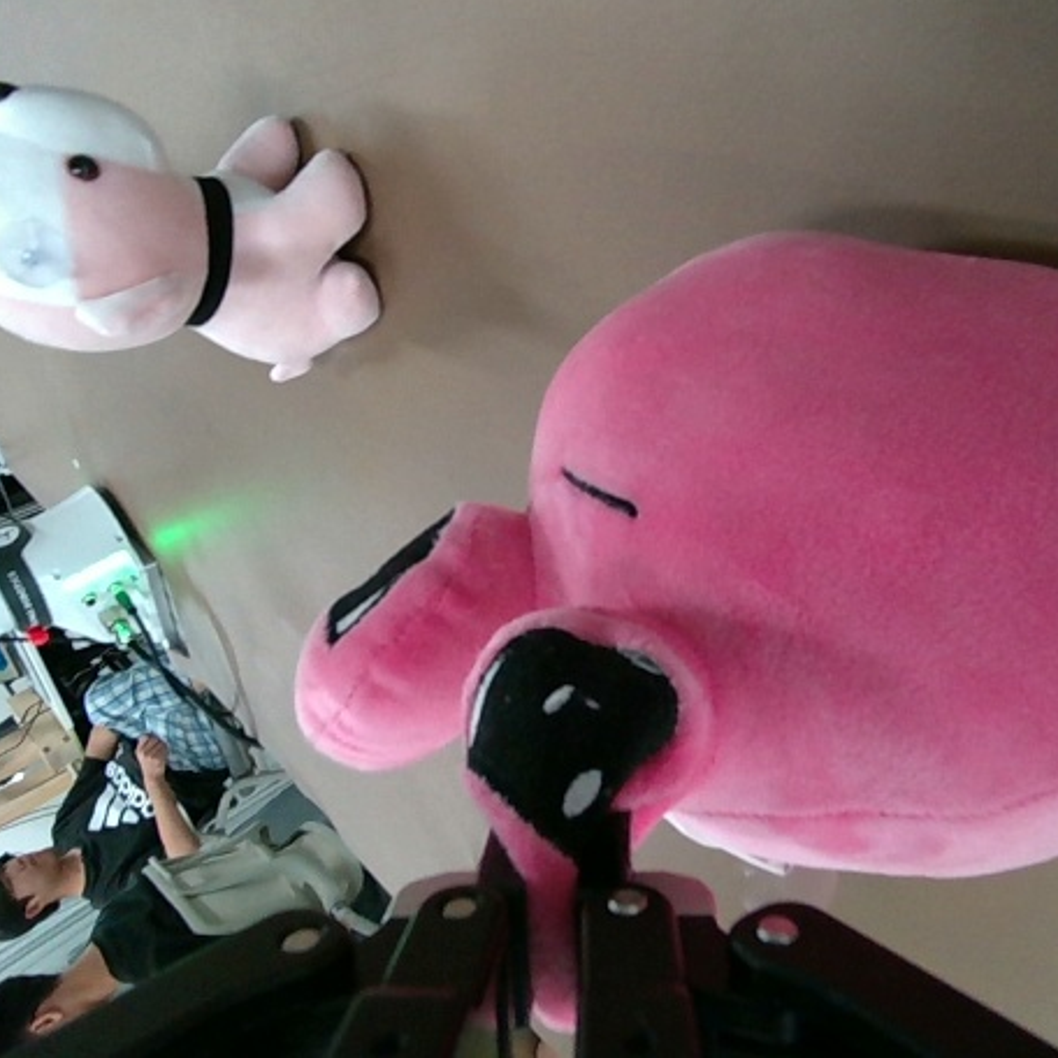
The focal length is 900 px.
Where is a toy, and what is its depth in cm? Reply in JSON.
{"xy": [910, 564], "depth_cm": 16.5}
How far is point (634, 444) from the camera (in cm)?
18.4
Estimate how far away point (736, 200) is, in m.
0.30
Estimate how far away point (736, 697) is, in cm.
17.0
